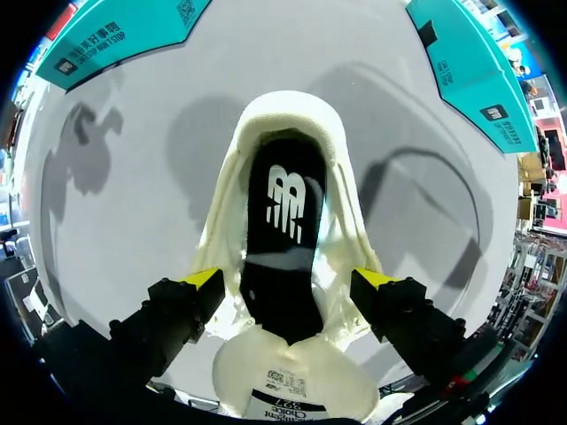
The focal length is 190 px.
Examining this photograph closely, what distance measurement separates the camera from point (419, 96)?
19.2cm

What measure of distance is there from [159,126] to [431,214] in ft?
1.187

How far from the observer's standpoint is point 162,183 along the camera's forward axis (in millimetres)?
169

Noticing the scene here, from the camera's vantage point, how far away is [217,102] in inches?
6.65

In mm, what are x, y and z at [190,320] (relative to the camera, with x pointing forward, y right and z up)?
(62, -42, -50)

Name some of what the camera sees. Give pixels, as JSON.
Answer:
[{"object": "black insole", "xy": [283, 226]}, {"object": "tongue", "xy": [291, 376]}]

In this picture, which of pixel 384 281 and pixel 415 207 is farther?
pixel 415 207

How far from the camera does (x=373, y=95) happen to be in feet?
0.607

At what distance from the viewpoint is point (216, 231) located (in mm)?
104

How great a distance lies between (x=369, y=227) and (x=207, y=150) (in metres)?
0.191

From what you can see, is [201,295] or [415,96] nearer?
[201,295]

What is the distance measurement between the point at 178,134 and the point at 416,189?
0.947ft

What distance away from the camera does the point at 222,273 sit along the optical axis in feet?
0.341

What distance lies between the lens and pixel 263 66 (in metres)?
0.170

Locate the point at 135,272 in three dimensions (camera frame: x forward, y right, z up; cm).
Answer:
(17.0, -19.3, -8.7)

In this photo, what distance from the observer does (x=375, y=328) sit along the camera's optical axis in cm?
6.7

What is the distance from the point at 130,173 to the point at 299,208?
7.84 inches

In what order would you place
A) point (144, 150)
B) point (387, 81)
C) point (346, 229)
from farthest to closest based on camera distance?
1. point (387, 81)
2. point (144, 150)
3. point (346, 229)
